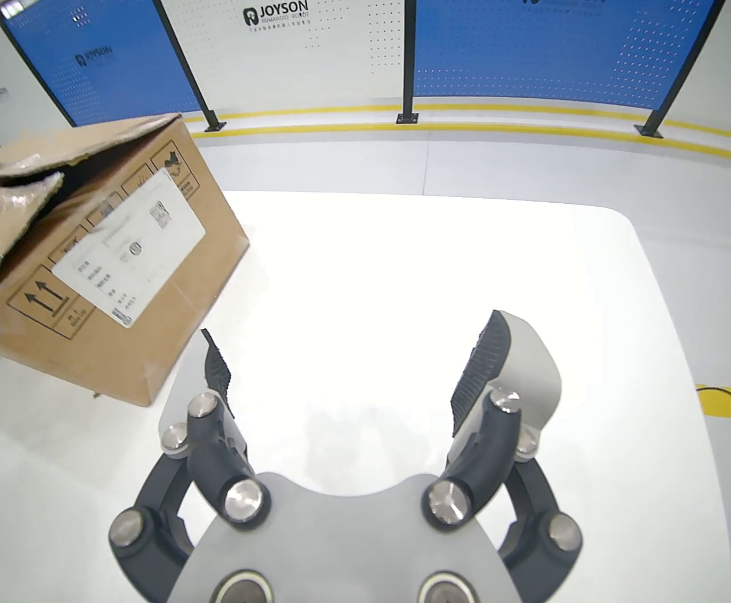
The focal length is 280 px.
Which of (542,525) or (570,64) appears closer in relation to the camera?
(542,525)

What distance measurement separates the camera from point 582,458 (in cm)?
20.2

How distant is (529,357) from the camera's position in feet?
0.27

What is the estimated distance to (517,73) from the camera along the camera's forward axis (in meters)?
1.54

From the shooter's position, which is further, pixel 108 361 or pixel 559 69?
pixel 559 69

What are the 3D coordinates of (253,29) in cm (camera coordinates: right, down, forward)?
(-66.7, -164.2, 157.1)

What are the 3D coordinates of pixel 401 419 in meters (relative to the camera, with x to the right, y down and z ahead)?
(0.033, 0.104, 0.236)

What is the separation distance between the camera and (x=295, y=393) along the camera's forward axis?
0.26 m

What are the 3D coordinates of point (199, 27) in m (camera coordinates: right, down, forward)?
(-1.035, -1.719, 1.596)

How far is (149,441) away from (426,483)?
0.947ft

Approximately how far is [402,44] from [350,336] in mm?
1971

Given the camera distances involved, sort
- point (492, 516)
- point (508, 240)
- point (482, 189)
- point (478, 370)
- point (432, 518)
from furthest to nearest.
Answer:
point (482, 189) → point (508, 240) → point (492, 516) → point (478, 370) → point (432, 518)

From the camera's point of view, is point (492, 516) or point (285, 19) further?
point (285, 19)

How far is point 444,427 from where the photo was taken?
228 millimetres

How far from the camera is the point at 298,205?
417 mm

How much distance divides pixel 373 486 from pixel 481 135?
1955mm

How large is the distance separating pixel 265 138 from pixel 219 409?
7.312 ft

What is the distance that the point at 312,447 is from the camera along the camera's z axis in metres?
0.23

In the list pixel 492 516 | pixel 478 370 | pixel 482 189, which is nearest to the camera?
pixel 478 370

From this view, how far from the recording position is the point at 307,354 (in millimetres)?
280

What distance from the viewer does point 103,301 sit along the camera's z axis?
8.23 inches

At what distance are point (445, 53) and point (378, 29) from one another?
0.41m

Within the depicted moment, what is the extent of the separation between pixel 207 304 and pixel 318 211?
196mm
